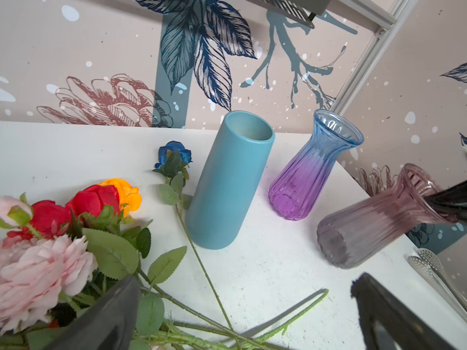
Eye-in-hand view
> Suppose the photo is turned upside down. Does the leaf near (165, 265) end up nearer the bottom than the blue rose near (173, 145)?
no
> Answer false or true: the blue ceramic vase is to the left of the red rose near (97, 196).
false
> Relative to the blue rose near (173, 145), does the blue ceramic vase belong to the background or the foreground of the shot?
the foreground
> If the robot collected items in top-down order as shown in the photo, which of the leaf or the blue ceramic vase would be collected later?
the leaf
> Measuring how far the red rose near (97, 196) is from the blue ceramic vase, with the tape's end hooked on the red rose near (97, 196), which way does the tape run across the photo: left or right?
right
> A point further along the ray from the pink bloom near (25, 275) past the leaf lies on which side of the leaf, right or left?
right
